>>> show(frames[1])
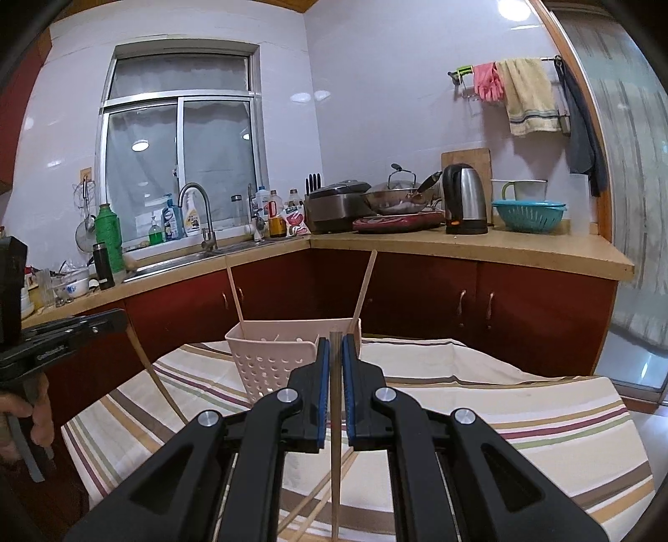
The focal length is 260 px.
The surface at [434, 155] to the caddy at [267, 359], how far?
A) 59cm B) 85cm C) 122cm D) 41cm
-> C
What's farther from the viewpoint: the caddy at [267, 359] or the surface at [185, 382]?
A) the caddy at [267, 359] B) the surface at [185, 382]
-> B
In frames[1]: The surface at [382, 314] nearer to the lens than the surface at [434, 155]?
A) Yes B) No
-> A
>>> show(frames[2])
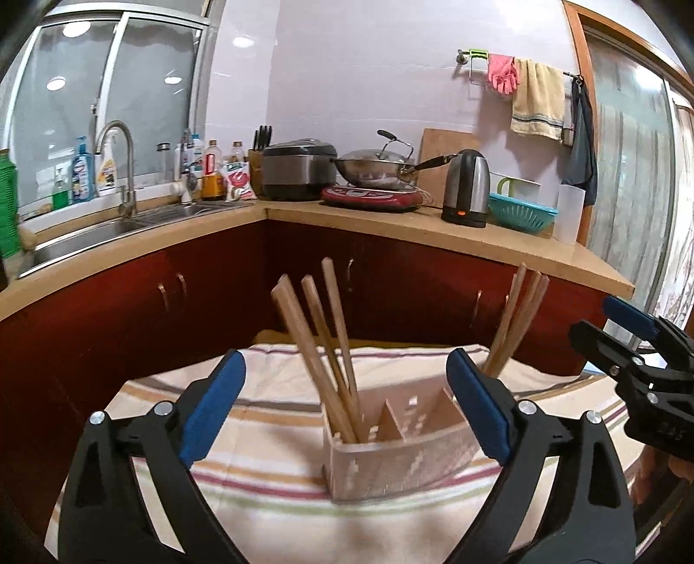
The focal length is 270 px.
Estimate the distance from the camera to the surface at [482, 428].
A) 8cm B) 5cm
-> A
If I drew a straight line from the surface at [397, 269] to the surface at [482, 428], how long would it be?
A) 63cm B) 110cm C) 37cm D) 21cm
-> A
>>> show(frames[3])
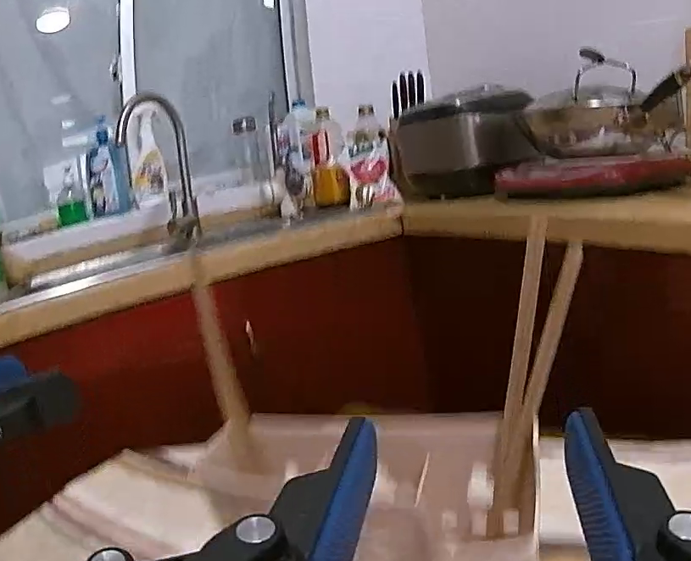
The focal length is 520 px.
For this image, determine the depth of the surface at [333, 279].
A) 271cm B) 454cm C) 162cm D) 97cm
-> D
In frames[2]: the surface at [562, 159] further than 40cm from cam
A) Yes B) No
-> A
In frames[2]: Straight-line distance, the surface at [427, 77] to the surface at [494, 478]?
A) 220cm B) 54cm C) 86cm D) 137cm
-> D
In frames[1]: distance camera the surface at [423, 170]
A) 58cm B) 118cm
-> B
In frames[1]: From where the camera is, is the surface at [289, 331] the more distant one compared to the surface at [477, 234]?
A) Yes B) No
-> B
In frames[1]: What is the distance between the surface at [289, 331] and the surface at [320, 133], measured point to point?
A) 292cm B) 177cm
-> B
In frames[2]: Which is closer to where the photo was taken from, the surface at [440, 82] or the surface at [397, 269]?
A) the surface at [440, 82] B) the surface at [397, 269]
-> B
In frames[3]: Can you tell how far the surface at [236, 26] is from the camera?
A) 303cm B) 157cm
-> B
